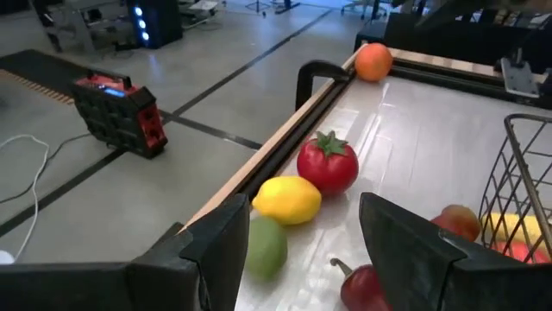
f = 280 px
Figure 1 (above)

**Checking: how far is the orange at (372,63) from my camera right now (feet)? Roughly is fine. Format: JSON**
{"answer_ft": 2}

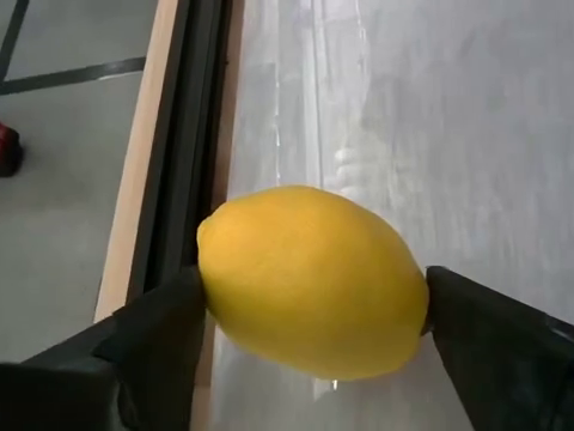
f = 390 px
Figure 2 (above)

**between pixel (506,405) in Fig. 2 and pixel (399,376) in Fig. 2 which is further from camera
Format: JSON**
{"answer": "pixel (399,376) in Fig. 2"}

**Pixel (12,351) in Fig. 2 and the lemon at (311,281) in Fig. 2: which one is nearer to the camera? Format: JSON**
{"answer": "lemon at (311,281) in Fig. 2"}

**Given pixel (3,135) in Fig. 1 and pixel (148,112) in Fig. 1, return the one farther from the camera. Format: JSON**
{"answer": "pixel (3,135) in Fig. 1"}

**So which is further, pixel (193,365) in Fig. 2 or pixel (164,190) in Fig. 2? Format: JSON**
{"answer": "pixel (164,190) in Fig. 2"}

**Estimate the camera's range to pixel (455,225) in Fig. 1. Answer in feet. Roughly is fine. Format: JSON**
{"answer_ft": 1}

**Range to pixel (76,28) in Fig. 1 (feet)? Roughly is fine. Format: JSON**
{"answer_ft": 9}

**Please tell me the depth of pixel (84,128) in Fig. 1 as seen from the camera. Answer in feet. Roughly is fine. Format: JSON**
{"answer_ft": 6}

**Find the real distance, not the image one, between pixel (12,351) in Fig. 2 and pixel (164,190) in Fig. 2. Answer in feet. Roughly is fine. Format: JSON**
{"answer_ft": 4}

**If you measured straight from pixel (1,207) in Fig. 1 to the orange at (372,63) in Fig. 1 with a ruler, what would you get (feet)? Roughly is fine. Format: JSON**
{"answer_ft": 6}

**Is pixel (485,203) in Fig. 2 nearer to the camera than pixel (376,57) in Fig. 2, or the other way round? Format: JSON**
{"answer": "pixel (485,203) in Fig. 2"}

